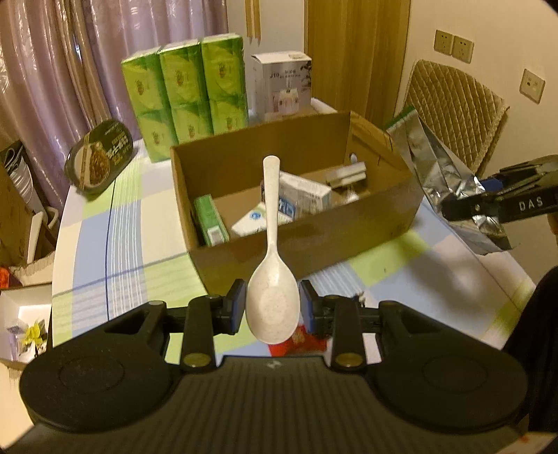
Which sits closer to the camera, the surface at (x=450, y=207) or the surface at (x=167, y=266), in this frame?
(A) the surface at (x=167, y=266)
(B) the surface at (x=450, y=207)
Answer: (B) the surface at (x=450, y=207)
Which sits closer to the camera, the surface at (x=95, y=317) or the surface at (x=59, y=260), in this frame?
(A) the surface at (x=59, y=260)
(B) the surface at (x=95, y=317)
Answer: (B) the surface at (x=95, y=317)
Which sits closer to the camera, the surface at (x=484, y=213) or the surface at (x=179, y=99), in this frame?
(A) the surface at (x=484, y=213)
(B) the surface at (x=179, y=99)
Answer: (A) the surface at (x=484, y=213)
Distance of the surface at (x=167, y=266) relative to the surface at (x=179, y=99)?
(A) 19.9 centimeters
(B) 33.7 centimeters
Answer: (B) 33.7 centimeters
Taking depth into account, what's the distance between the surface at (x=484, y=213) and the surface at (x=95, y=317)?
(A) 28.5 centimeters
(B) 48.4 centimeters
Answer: (B) 48.4 centimeters
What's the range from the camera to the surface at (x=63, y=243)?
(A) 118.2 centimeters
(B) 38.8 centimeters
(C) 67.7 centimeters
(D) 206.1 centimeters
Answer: (B) 38.8 centimeters
